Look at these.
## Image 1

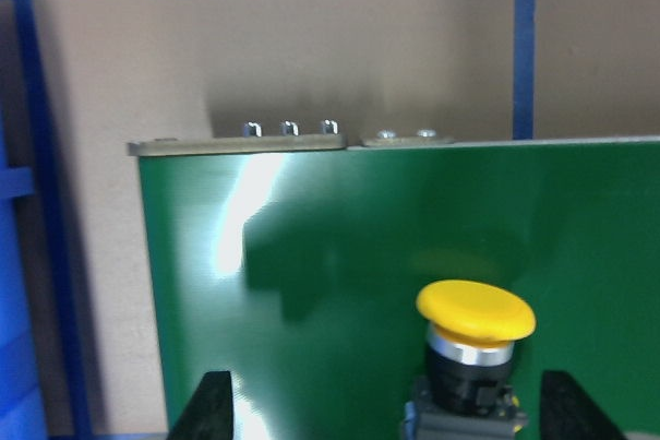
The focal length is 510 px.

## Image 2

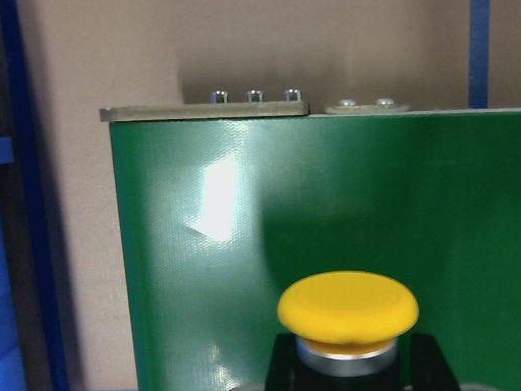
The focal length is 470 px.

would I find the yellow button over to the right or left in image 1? right
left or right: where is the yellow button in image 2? right
